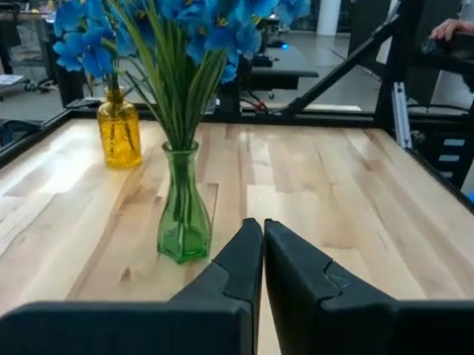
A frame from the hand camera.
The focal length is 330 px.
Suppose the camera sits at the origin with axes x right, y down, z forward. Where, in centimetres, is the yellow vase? -18.6, -9.9, 52.0
